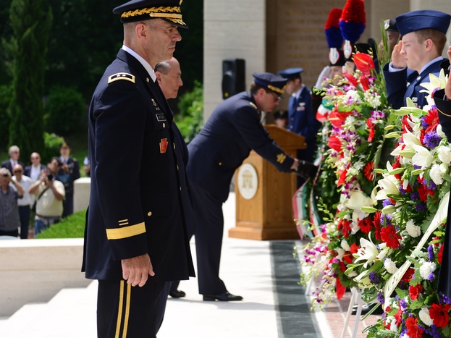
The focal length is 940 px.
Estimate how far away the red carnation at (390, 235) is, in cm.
486.3
